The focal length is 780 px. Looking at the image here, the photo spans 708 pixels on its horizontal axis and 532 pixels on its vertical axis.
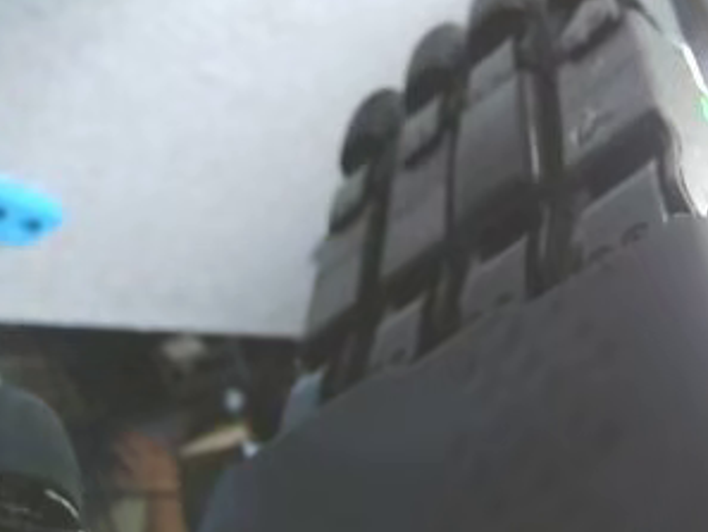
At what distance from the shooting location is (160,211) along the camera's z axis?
0.379 metres

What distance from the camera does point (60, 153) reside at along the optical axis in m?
0.309

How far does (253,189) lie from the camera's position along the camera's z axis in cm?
40.3

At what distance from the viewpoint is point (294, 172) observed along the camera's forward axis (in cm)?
40.6

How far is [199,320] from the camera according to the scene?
52.2 centimetres

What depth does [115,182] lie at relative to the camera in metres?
0.341

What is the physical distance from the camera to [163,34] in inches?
10.80

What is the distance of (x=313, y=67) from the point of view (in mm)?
330
